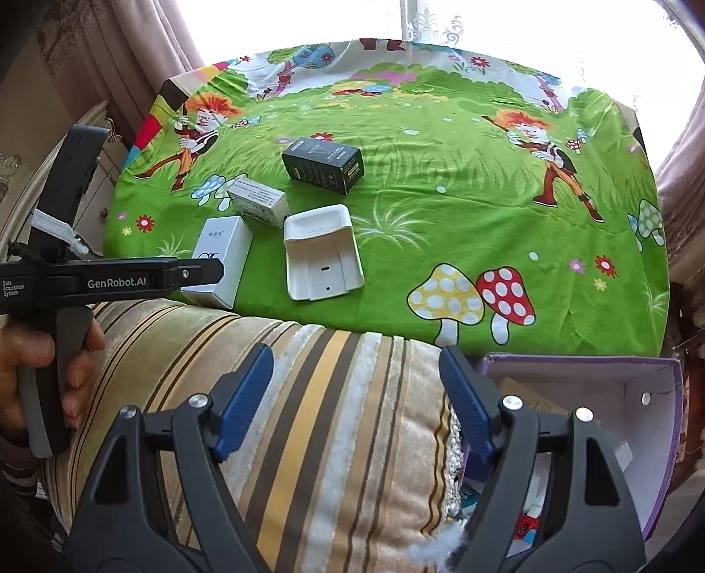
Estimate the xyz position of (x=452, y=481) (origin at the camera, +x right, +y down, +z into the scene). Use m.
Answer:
(0.060, 0.131, 0.125)

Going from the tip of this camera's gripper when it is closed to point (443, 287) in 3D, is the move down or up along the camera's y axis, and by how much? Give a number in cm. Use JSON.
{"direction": "up", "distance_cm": 2.5}

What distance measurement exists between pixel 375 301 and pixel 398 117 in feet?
0.992

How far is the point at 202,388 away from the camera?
12.8cm

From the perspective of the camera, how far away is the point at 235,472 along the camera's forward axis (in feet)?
0.310

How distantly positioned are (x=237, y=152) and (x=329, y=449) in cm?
41.4

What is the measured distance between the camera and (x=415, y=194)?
0.277 m

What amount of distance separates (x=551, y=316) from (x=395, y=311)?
0.145m

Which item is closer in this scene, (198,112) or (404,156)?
(404,156)

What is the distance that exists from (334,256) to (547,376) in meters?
0.238

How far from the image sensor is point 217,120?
1.420ft

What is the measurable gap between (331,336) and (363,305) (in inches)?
1.92

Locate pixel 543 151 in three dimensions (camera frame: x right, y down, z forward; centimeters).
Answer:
(28.1, -18.4, 30.6)

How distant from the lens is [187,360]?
14.3 cm

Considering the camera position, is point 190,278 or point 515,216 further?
point 515,216

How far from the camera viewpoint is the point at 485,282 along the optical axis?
8.68 inches

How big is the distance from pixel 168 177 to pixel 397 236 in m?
0.393

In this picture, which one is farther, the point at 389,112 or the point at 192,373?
the point at 389,112

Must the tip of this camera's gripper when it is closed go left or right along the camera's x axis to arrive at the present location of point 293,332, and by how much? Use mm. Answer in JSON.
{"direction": "left", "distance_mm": 45}

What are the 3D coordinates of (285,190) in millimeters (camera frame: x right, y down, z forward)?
(-85, -98, 304)

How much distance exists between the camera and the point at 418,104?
1.272 ft

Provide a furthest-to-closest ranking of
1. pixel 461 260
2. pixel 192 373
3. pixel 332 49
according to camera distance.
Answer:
pixel 332 49 > pixel 461 260 > pixel 192 373

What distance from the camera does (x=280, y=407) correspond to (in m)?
0.127

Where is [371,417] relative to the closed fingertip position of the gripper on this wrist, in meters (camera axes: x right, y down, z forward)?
(0.006, 0.040, 0.001)

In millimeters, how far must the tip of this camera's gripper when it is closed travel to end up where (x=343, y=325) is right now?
88

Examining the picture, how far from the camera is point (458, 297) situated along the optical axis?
216 mm

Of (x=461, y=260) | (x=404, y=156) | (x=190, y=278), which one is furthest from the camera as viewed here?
(x=404, y=156)
